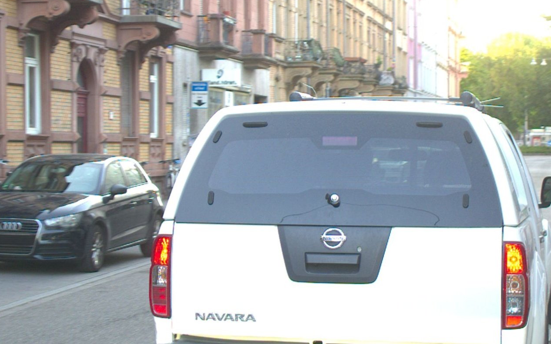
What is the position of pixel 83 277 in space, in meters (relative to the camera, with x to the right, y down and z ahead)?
(-2.23, 1.22, 17.37)

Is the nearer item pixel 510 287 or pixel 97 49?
pixel 510 287

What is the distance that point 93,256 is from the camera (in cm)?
1819

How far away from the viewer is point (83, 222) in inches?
705

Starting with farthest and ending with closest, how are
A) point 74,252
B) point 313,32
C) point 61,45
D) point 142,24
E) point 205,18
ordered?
point 313,32
point 205,18
point 142,24
point 61,45
point 74,252

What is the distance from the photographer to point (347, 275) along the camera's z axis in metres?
6.56

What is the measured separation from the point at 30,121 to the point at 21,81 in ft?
3.07

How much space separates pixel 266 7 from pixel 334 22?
15225 mm

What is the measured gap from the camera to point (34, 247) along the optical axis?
58.9ft

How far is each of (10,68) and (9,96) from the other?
540 mm

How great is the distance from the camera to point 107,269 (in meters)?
18.4

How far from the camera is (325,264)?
6515 mm

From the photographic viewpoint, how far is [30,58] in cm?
2874

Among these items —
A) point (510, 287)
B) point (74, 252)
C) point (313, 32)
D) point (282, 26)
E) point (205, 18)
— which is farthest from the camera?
point (313, 32)

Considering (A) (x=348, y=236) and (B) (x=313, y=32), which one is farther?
(B) (x=313, y=32)

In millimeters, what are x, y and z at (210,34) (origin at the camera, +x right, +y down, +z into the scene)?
(-1847, -3891, 42719)

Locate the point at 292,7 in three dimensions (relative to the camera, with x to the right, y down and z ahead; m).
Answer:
(0.64, -6.06, 55.62)

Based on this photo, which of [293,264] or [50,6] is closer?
[293,264]

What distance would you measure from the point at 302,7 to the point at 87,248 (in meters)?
40.5

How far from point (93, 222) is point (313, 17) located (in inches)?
1697

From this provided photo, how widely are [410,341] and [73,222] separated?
11.9m

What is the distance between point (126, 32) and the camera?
34855 millimetres

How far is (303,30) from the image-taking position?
2275 inches
